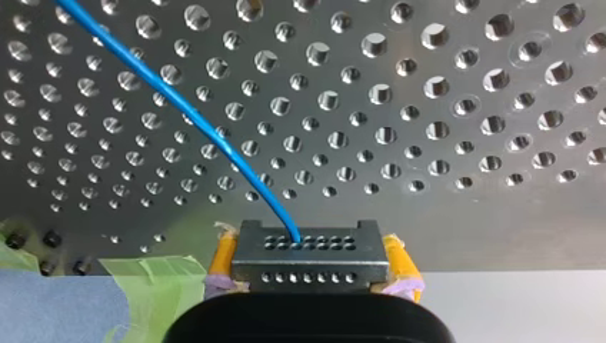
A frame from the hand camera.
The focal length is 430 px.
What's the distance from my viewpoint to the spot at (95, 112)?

19.1cm.

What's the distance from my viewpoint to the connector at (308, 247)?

12.7cm.

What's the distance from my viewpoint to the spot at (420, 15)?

14.1cm.

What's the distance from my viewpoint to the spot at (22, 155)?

21.9cm.

